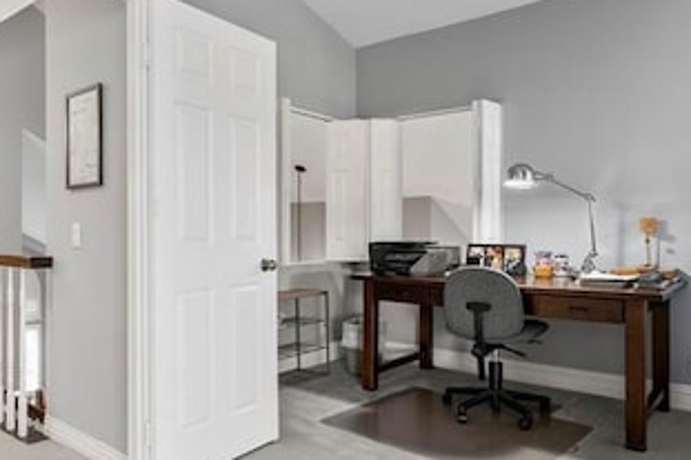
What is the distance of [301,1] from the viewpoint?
4.45 m

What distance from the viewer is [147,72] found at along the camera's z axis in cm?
228

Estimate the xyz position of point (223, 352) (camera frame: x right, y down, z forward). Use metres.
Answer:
(-0.57, 0.56, 2.60)

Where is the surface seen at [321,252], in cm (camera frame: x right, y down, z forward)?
(-22, 18, 466)

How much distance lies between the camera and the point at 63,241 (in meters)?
2.78

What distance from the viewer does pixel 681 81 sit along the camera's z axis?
3.67 meters

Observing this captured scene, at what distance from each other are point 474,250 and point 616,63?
144cm

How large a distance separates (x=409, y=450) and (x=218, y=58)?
6.73 ft

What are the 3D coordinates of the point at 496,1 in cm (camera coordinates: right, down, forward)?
(101, -156, 420)

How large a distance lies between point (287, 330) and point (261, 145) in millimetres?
2095

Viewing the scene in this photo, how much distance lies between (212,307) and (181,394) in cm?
39

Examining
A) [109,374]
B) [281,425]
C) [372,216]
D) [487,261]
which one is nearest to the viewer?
[109,374]

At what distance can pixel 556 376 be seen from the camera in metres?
4.02

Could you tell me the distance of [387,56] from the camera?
4860 mm

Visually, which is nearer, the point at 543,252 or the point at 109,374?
the point at 109,374

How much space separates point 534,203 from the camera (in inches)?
163

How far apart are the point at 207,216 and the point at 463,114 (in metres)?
2.49

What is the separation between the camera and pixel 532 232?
4128mm

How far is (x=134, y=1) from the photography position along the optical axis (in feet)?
7.49

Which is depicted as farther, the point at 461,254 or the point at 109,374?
the point at 461,254

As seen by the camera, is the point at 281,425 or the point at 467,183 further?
the point at 467,183

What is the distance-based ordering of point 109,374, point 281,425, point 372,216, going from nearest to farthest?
point 109,374
point 281,425
point 372,216

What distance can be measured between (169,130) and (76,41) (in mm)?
833
